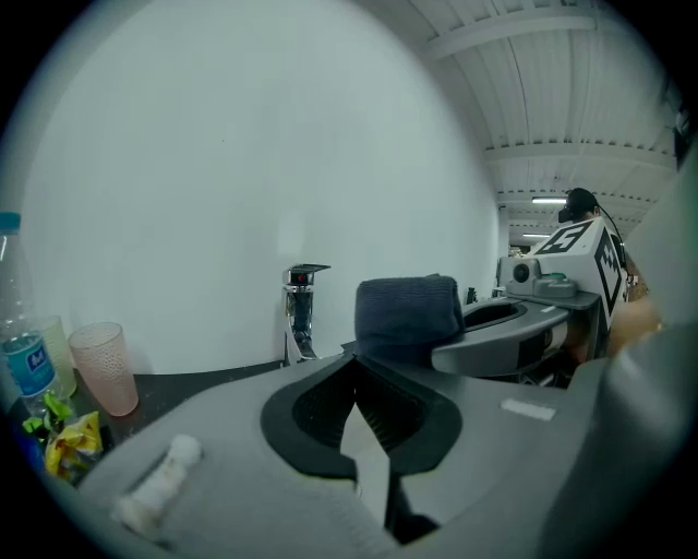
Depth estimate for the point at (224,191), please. About 0.200 metres from the camera.
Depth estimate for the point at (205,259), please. About 0.198 metres from the camera.
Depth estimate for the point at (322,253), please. About 0.333 metres from the camera.
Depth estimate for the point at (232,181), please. About 0.205 metres from the camera.
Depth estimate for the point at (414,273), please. About 0.585 metres from the camera.
